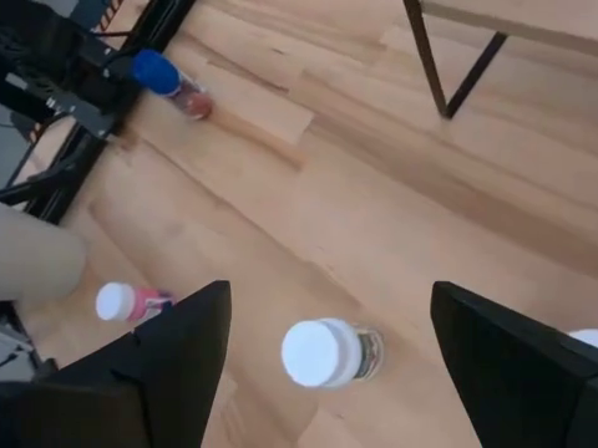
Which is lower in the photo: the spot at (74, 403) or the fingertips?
The spot at (74, 403) is lower in the photo.
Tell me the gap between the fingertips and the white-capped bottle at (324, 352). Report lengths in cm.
Distance is 17.1 cm.
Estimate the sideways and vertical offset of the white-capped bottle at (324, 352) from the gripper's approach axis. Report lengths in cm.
You'd move 0.7 cm to the right and 11.6 cm down.
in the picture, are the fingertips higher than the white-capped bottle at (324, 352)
Yes.
